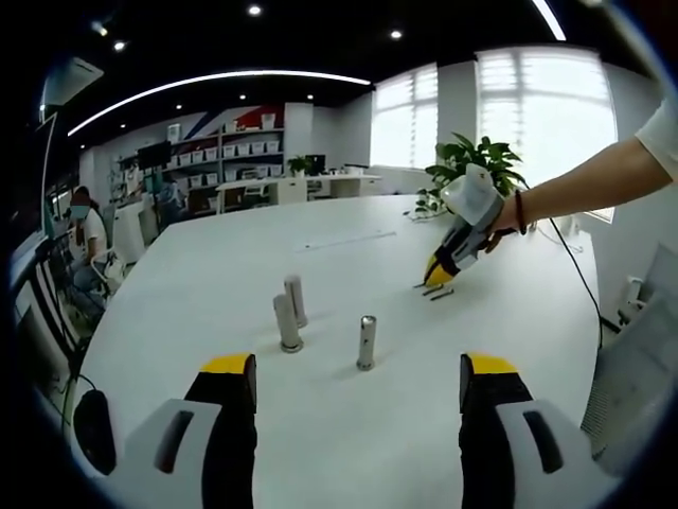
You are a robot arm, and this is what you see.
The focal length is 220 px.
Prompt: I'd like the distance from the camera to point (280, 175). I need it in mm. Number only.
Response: 4733

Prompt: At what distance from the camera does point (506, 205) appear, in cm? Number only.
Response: 26.2

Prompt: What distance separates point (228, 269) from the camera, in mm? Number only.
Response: 403

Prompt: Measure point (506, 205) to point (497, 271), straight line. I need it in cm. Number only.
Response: 21.1

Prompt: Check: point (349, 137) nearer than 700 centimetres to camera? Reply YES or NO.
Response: YES.

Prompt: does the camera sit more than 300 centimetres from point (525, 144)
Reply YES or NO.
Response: NO.

